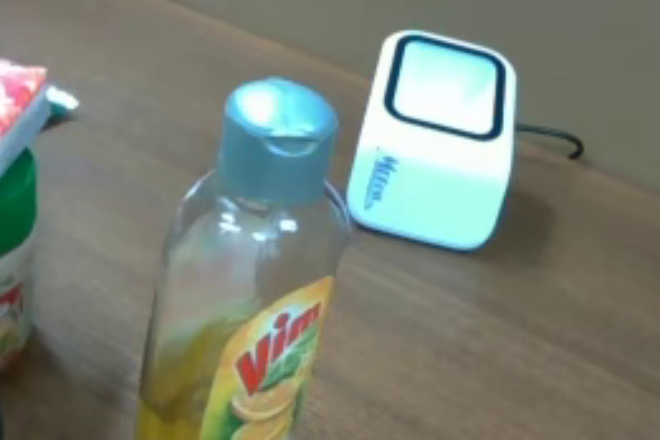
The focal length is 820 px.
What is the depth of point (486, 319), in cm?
43.2
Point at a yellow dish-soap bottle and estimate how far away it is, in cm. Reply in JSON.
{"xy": [261, 223], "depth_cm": 22.6}
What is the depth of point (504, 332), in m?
0.426
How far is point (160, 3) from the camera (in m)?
0.735
